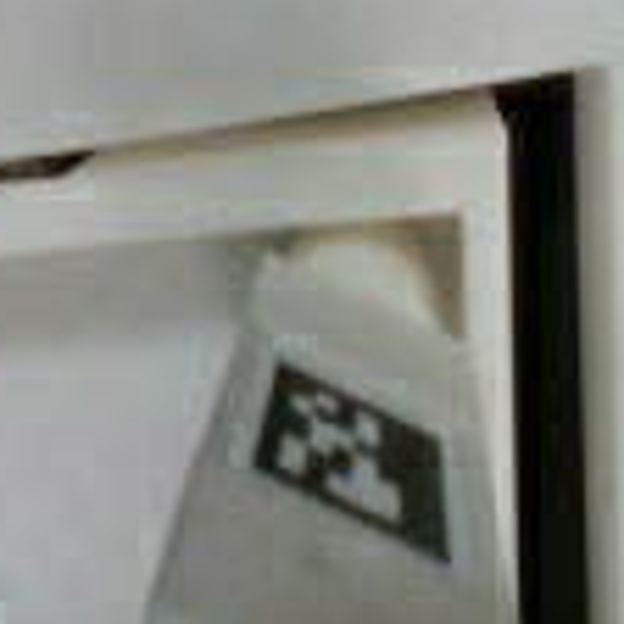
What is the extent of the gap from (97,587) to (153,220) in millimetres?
58

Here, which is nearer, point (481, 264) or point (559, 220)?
point (481, 264)

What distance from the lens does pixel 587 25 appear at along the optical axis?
0.428 ft

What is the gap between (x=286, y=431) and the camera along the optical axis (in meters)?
0.10

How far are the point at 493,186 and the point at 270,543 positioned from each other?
0.07 meters

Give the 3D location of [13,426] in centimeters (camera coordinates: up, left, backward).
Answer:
(-1.3, 6.0, -17.7)

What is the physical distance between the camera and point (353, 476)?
0.10m

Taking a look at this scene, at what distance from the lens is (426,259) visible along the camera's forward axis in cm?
14.3

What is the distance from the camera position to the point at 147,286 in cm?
17.0

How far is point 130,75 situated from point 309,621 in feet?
0.26

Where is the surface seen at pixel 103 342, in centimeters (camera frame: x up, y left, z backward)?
(-0.3, 4.1, -17.3)

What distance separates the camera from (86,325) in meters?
0.17

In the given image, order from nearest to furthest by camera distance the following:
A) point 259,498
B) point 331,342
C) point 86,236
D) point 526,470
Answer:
point 259,498, point 331,342, point 86,236, point 526,470

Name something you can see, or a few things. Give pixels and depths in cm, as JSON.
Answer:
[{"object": "tagged leg", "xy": [348, 459], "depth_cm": 9.8}]

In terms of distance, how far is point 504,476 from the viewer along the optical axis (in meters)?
0.14

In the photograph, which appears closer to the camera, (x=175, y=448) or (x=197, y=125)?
(x=197, y=125)

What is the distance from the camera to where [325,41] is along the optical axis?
0.442 ft

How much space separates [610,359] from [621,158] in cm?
1.8
